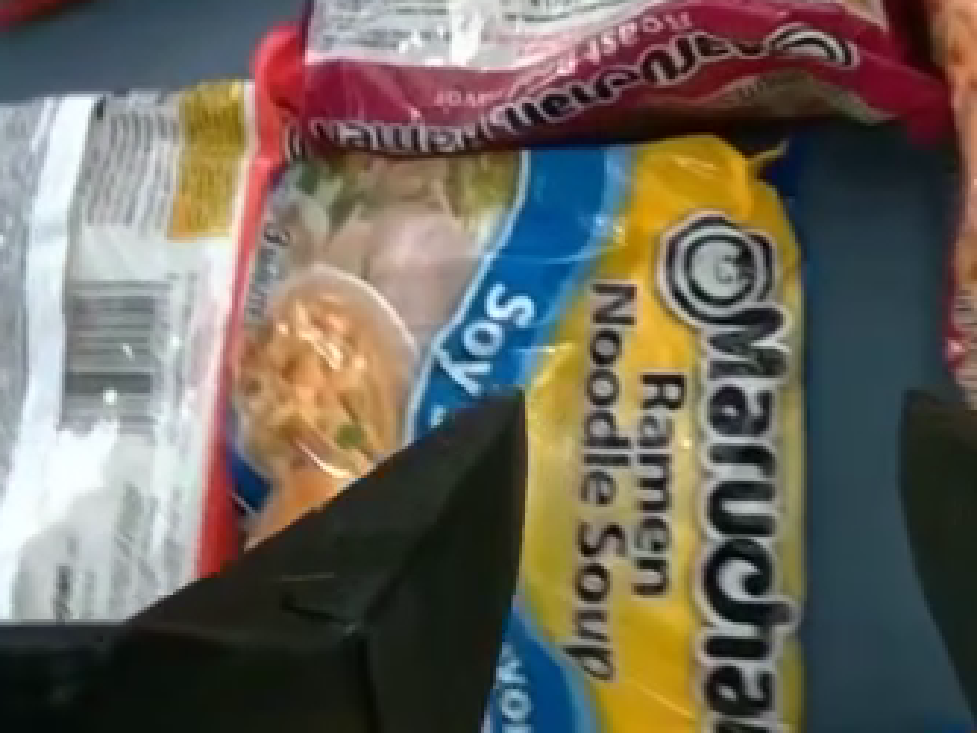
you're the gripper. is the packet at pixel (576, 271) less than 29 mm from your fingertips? nope
